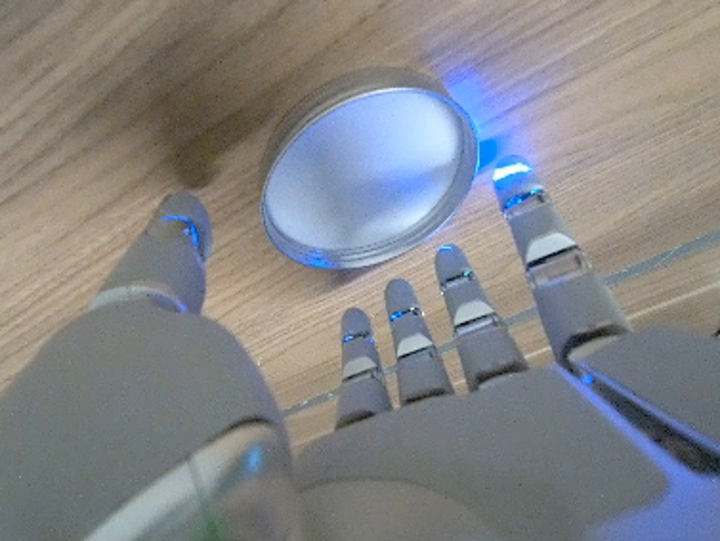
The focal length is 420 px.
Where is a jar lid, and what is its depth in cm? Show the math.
Location: (371, 169)
Opposite edges: (268, 233), (458, 106)
Span in the image = √((458 − 268)² + (233 − 106)²) = 229 px
Real span ≈ 8.3 cm
Distance = focal length × real span / span in the image = 420 × 8.3 / 229 = 15.2 cm
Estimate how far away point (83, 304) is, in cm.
20.0
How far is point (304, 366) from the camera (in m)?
0.31
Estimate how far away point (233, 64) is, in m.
0.12
